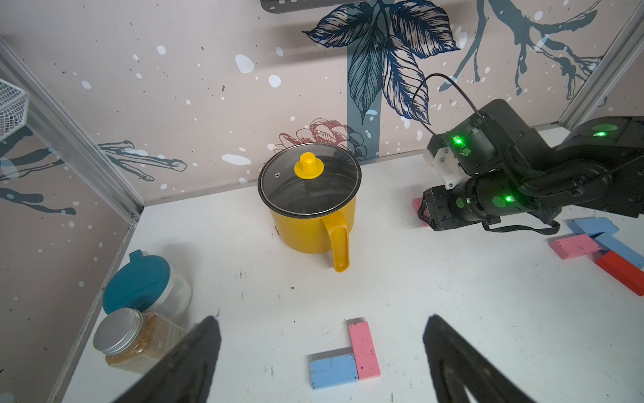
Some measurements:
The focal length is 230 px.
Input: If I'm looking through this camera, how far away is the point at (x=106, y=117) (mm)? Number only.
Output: 431
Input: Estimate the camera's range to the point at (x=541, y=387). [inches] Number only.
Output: 11.0
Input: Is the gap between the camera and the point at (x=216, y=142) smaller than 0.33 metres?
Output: no
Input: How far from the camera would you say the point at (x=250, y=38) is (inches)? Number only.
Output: 15.8
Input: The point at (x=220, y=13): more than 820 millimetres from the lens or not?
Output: no
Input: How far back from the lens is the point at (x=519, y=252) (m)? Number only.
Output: 0.396
